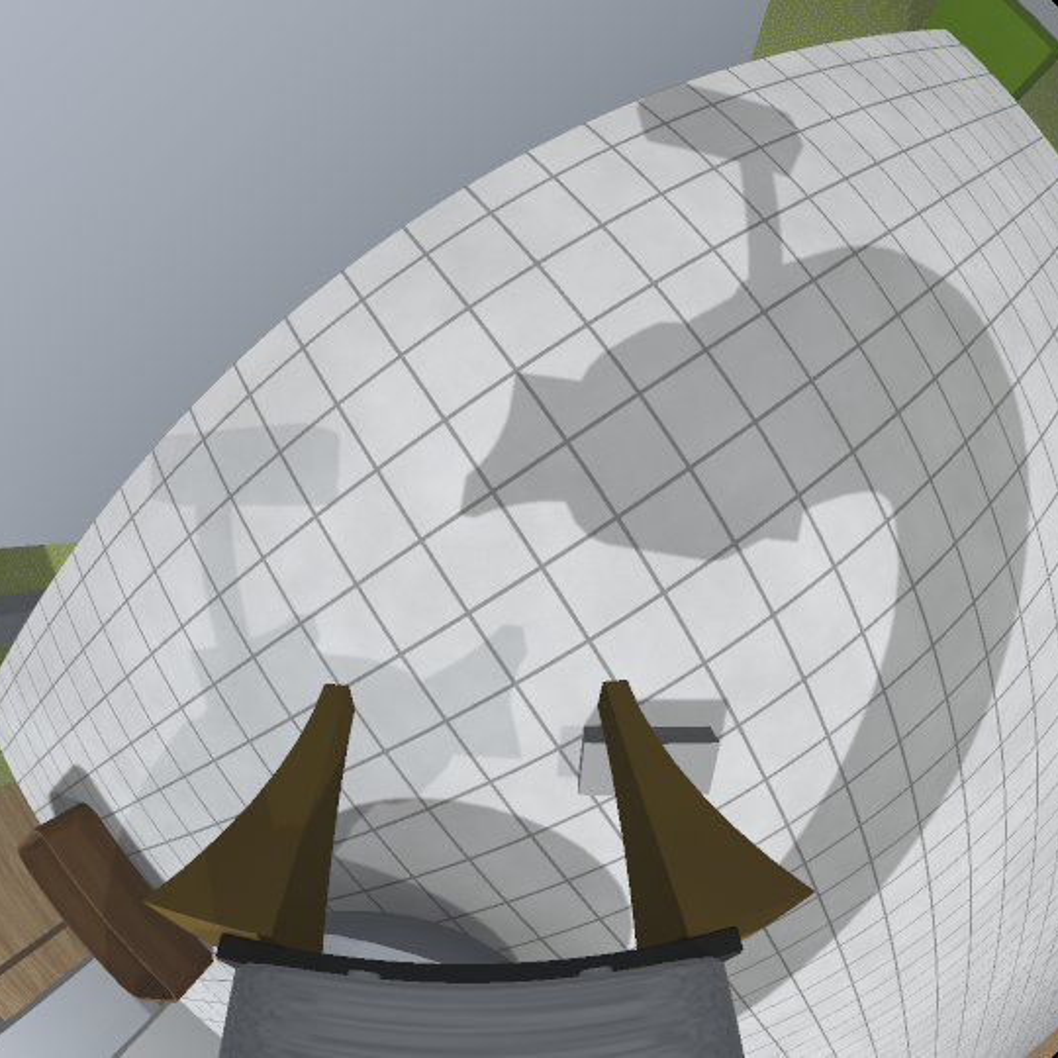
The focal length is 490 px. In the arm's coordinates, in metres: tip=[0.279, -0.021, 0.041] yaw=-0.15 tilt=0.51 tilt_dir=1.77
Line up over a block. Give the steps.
Block: pixel (676, 739)
Going straight down, the gripper lands at: (504, 640)
Gap right in the image: about 0.068 m
Gap up in the image: about -0.037 m
Image right, in the arm's axes = (cos(yaw), sin(yaw)) = (cos(-0.15), sin(-0.15)) = (0.989, -0.149)
Image up, in the arm's axes = (-sin(yaw), cos(yaw)) = (0.149, 0.989)
Move = gap right * image right + gap up * image up = 0.068 * (0.989, -0.149) + (-0.037) * (0.149, 0.989) = (0.062, -0.047) m
New position = tip + move = (0.279, -0.021) + (0.062, -0.047) = (0.341, -0.068) m
Length of the move = sqrt(0.062^2 + (-0.047)^2) = 0.078 m
Lined up to begin with (within 0.02 m)? 0.078 >= 0.02, so no
